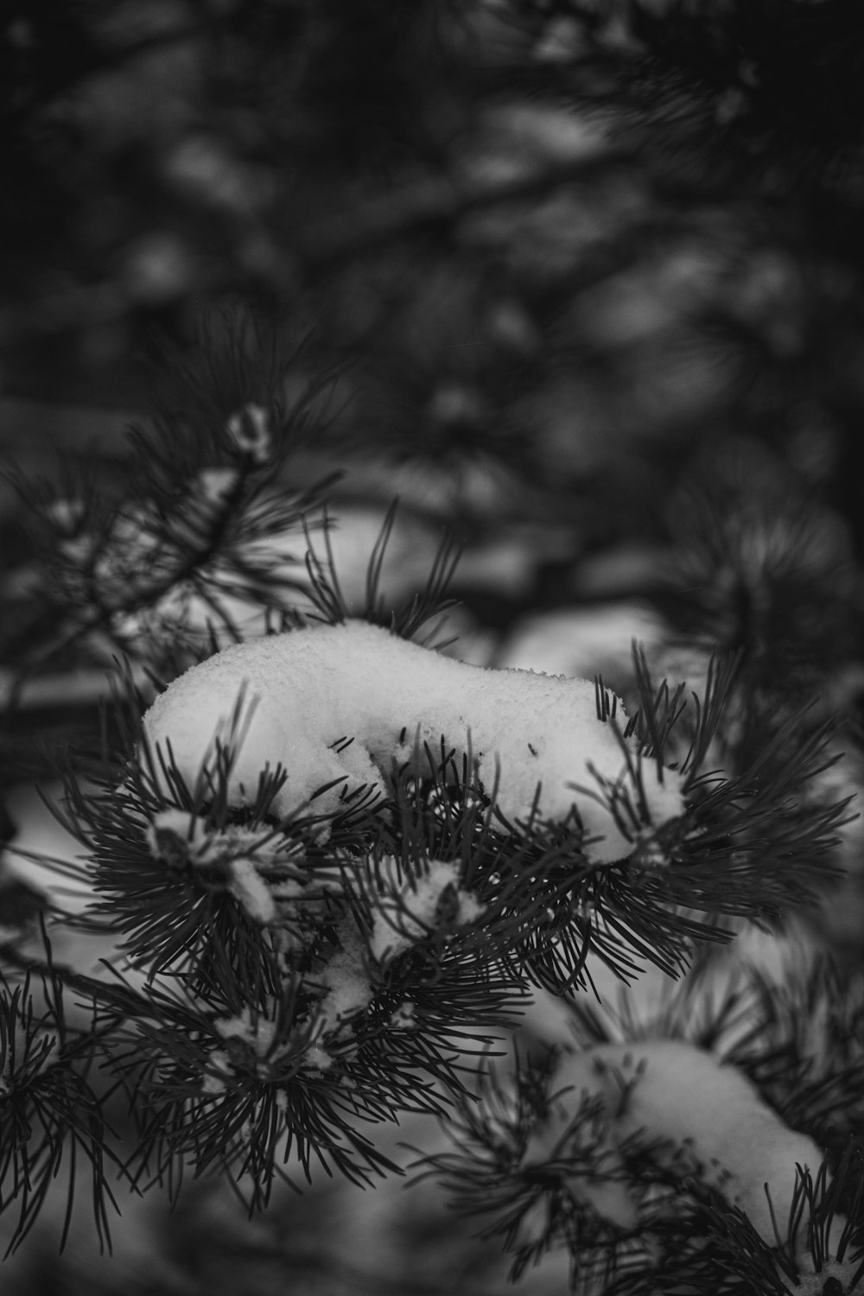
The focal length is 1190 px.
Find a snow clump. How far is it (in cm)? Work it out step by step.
Position in the image: (393, 720)
Edges: (163, 692), (680, 778)
Span in pixels = √((680 - 163)² + (778 - 692)²) = 524 px
True span ≈ 17.0 cm
Depth = focal length · true span / span in pixels = 1190 · 17.0 / 524 = 38.6 cm
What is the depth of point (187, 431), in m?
0.518
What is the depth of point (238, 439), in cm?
48.2
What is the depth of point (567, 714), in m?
0.380
